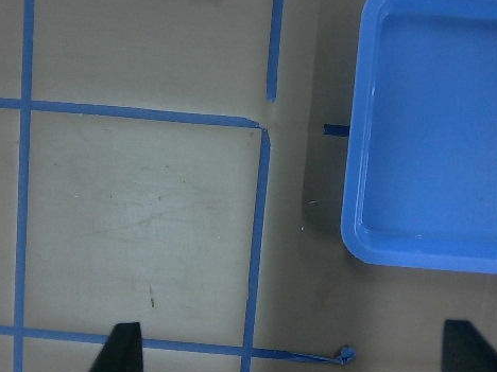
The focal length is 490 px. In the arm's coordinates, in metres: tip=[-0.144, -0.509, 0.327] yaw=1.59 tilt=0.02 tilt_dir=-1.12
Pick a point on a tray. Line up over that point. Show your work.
Tray: at (469, 169)
Going straight down, the gripper lands at: (275, 169)
Offset right in the picture ~ 0.192 m
Offset up in the picture ~ 0.000 m
Picture right, in the arm's axes = (cos(yaw), sin(yaw)) = (cos(1.59), sin(1.59)) = (-0.019, 1.000)
Picture up, in the arm's axes = (-sin(yaw), cos(yaw)) = (-1.000, -0.019)
Move = offset right * picture right + offset up * picture up = 0.192 * (-0.019, 1.000) + 0.000 * (-1.000, -0.019) = (-0.004, 0.192) m
Goal = tip + move = (-0.144, -0.509) + (-0.004, 0.192) = (-0.148, -0.317) m
Distance to move = sqrt((-0.004)**2 + 0.192**2) = 0.192 m
Lined up already (within 0.02 m)? 0.192 >= 0.02, so no
